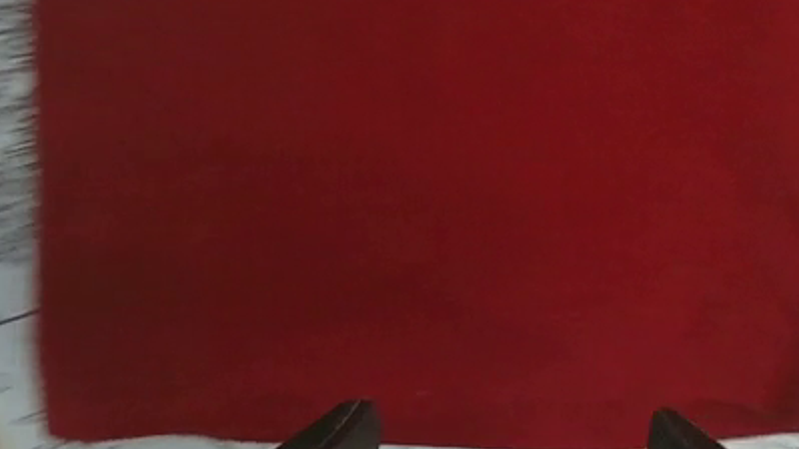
How far off is the red cloth at (503,141) from the hand's fingertips? (in cm)
6.4 centimetres

